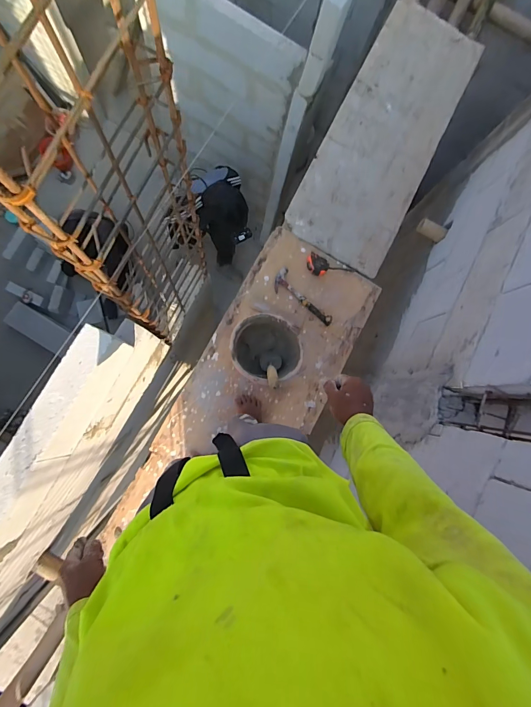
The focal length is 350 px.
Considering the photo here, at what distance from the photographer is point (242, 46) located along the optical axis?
179.0cm

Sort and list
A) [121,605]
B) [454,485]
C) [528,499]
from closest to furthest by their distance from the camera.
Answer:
1. [121,605]
2. [528,499]
3. [454,485]

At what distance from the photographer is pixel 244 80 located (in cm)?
199.5

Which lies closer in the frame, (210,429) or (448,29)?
(210,429)

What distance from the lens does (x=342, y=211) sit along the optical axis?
146.3 centimetres

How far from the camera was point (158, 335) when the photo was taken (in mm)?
1217

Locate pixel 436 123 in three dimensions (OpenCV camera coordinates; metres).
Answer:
(0.764, -1.023, 1.575)

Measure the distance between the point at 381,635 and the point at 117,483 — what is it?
212.2 cm

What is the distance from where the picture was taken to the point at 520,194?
1110 mm

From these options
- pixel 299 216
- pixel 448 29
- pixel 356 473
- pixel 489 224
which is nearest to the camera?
pixel 356 473

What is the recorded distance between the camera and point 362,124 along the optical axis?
1.50 m

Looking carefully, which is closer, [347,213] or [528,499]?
[528,499]

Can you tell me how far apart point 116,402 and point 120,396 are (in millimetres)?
27

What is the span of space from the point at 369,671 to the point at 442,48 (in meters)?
2.28

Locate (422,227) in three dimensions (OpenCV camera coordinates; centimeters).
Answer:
(70.2, -56.4, 157.9)

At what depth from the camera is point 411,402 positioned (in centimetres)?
108.0

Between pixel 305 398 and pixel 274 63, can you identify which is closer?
pixel 305 398

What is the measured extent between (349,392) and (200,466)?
0.28 meters

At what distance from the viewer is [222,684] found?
0.17 meters

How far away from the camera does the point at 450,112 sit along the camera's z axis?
1.59m

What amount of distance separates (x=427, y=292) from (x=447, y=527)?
1.25 metres

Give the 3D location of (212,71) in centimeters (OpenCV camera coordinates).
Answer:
(-31.8, -169.5, 212.0)

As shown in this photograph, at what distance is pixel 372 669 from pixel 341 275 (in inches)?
54.12
